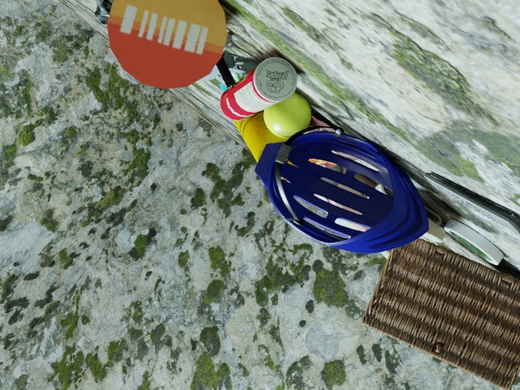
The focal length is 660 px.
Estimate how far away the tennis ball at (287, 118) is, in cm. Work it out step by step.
Edge pixels: (267, 128), (309, 105)
Real size across the view ≈ 6.7 cm
Size in pixels = √((309 − 267)² + (128 − 105)²) = 48 px
Distance from the camera = focal length × real size / size in pixels = 660 × 6.7 / 48 = 92.1 cm
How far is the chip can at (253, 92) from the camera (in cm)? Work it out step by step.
Edge pixels: (220, 107), (295, 69)
Real size across the view ≈ 10.9 cm
Size in pixels = √((295 − 220)² + (107 − 69)²) = 84 px
Distance from the camera = focal length × real size / size in pixels = 660 × 10.9 / 84 = 85.6 cm
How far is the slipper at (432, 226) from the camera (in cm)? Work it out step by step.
Edge pixels: (370, 185), (444, 238)
Real size across the view ≈ 14.3 cm
Size in pixels = √((444 − 370)² + (238 − 185)²) = 91 px
Distance from the camera = focal length × real size / size in pixels = 660 × 14.3 / 91 = 103.7 cm
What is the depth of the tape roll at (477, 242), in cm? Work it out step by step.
Edge pixels: (448, 221), (501, 260)
Real size across the view ≈ 10.0 cm
Size in pixels = √((501 − 448)² + (260 − 221)²) = 66 px
Distance from the camera = focal length × real size / size in pixels = 660 × 10.0 / 66 = 100.0 cm
